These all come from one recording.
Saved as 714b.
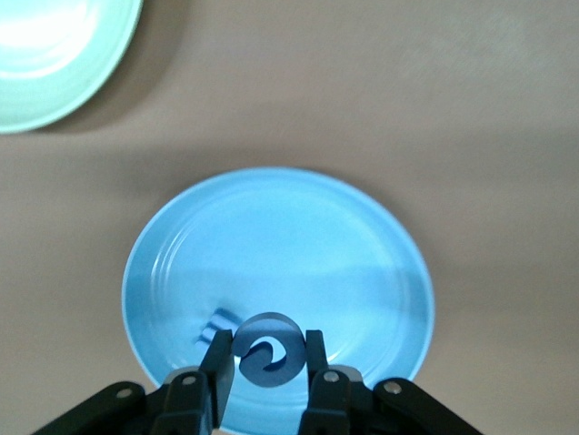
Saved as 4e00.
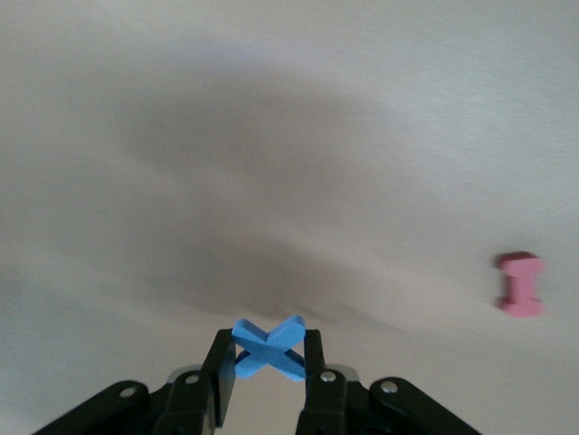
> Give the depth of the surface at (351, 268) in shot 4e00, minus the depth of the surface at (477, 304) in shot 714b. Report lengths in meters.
-0.058m
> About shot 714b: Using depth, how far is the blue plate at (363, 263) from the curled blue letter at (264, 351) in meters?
0.104m
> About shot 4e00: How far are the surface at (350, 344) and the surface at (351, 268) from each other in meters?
0.046m
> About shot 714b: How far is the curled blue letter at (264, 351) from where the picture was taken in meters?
0.146m
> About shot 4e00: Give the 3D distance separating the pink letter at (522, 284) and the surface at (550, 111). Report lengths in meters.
0.081m
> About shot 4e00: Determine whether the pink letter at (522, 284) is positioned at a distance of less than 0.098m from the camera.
no
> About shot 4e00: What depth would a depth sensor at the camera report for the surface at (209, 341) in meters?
0.206m
